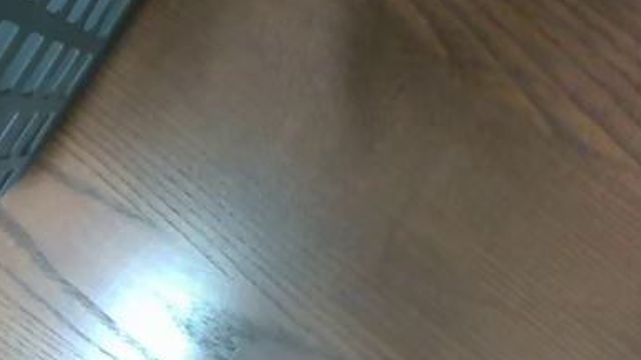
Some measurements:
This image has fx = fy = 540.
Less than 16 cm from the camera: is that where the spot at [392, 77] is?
No
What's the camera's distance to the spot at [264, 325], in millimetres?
Roughly 328 mm
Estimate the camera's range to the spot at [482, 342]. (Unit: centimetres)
Roughly 33.4 cm
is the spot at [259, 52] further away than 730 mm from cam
No
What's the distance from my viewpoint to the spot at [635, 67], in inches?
Roughly 13.0 in
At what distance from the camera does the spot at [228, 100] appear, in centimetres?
Roughly 32.1 cm
